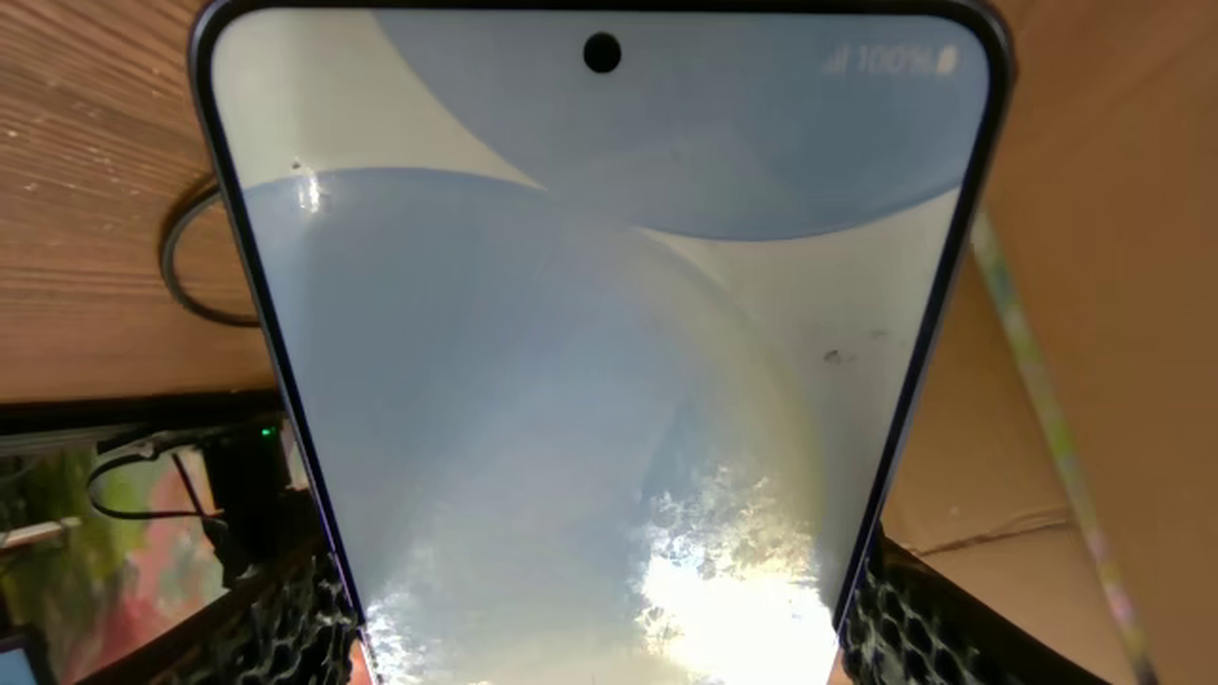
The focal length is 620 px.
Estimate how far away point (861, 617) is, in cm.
8.8
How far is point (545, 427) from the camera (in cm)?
7.5
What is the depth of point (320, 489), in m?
0.080
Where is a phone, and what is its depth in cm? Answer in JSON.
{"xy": [602, 210], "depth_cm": 6.3}
